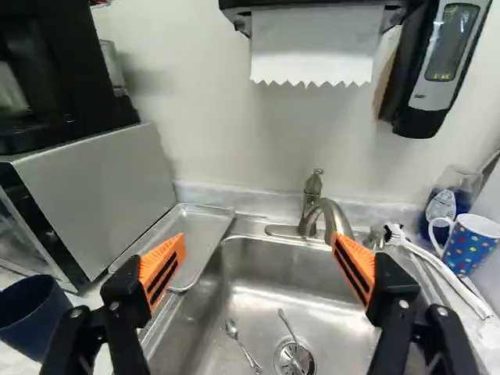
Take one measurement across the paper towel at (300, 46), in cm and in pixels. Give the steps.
True size ~ 19.4 cm
Edges: (251, 47), (375, 45)
Size in pixels = sqrt((375 - 251)**2 + (47 - 45)**2) = 124 px
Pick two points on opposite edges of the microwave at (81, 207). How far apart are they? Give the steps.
True size ~ 30.0 cm
Edges: (66, 142), (98, 275)
Size in pixels = sqrt((98 - 66)**2 + (275 - 142)**2) = 137 px
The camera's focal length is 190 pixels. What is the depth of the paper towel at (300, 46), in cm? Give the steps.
Distance = focal length * true size / size in pixels = 190 * 19.4 / 124 = 29.7 cm
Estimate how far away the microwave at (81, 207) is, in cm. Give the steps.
Distance = focal length * true size / size in pixels = 190 * 30.0 / 137 = 41.6 cm
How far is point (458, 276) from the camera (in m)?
0.440
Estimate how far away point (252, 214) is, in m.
0.682
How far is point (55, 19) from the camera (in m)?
0.306
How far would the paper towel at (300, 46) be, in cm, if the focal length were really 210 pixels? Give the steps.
Distance = focal length * true size / size in pixels = 210 * 19.4 / 124 = 32.9 cm
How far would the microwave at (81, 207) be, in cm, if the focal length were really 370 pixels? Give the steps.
Distance = focal length * true size / size in pixels = 370 * 30.0 / 137 = 81.0 cm
